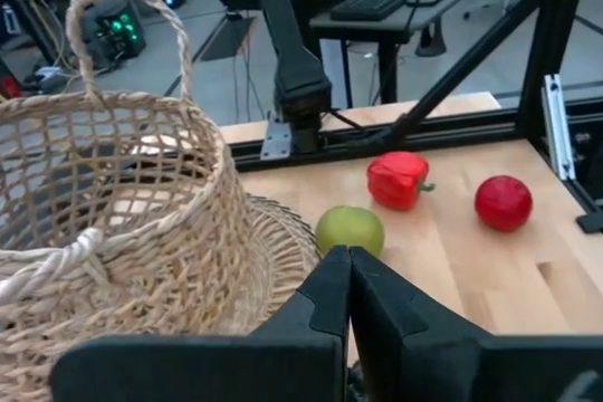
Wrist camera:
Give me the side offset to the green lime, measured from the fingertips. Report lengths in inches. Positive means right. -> +1.0
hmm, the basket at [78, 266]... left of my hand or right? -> left
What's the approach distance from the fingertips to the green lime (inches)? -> 10.8
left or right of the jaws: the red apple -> right
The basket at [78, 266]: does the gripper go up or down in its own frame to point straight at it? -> down
